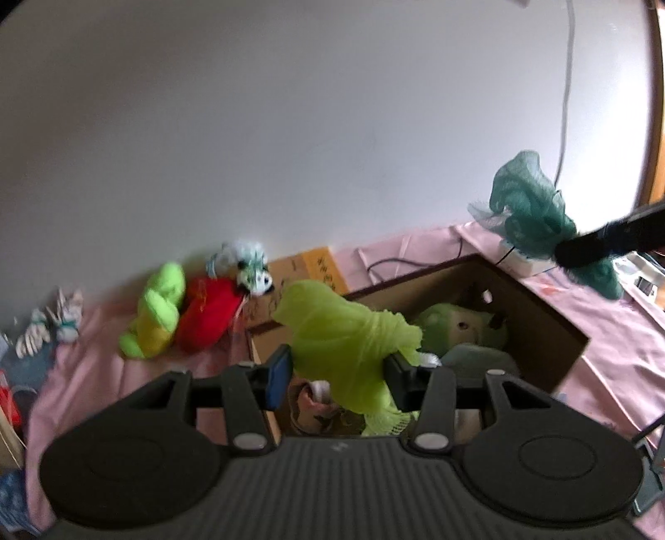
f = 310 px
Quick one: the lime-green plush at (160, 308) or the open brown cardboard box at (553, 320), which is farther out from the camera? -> The lime-green plush is further away.
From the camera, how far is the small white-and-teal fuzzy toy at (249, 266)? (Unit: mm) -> Looks like 511 millimeters.
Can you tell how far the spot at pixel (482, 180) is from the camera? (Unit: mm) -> 652 millimeters.
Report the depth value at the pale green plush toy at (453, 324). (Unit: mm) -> Roughly 344 millimeters from the viewpoint.
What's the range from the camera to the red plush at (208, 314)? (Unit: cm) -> Roughly 44.2 centimeters.
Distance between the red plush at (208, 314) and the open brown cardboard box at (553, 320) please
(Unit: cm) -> Close to 47.2 centimeters.
